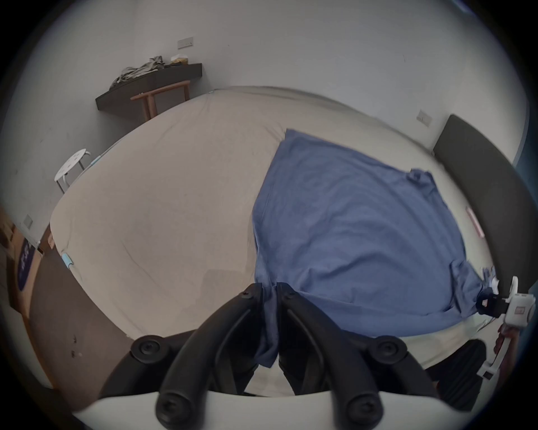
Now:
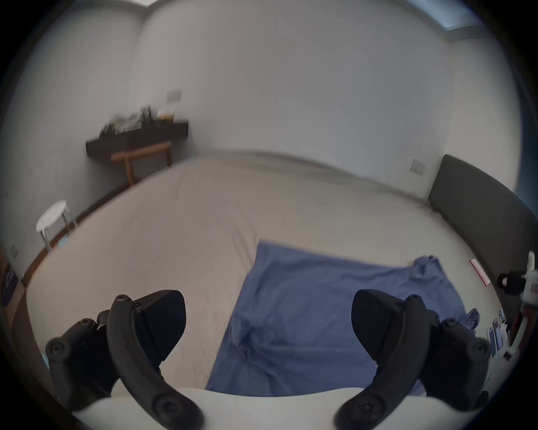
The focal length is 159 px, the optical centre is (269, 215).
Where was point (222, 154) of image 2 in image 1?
[238, 88]
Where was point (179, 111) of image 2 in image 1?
[192, 57]
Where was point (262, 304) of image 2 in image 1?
[294, 157]
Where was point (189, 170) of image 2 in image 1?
[212, 98]
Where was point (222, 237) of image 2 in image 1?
[255, 127]
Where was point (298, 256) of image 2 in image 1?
[316, 139]
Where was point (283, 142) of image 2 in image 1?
[297, 78]
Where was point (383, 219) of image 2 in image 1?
[385, 141]
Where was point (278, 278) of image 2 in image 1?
[303, 147]
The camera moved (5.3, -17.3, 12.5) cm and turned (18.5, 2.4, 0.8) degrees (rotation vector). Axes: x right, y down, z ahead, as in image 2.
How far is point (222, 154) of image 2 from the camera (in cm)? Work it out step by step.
Match in image 1: (238, 88)
Lens distortion: too large to triangulate
Depth ≈ 106.9 cm
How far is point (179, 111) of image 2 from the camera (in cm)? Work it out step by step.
Match in image 1: (192, 57)
Lens distortion: too large to triangulate
Depth ≈ 105.4 cm
